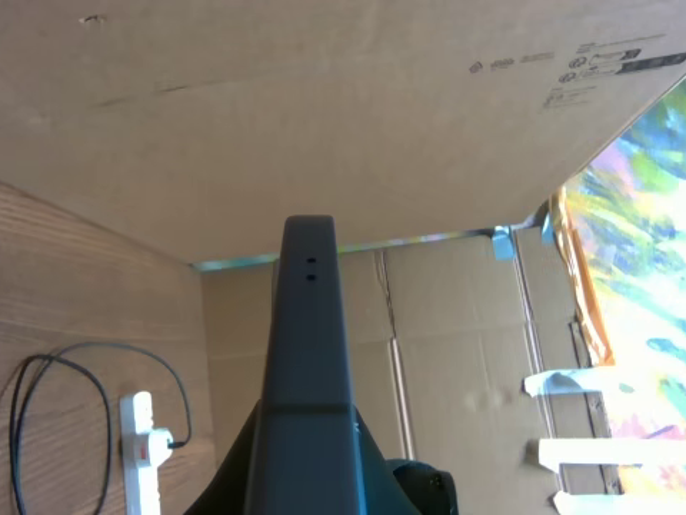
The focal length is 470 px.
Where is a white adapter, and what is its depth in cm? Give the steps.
Pixel: (146, 441)
Edges: (122, 454), (172, 451)
Apparent size = sqrt((172 - 122)^2 + (454 - 451)^2) = 50 px
Physical size: about 7.1 cm
Distance from the camera = focal length * physical size / apparent size = 470 * 7.1 / 50 = 66.7 cm
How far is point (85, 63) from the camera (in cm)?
34.8
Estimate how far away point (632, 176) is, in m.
1.058
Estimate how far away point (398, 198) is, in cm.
76.2
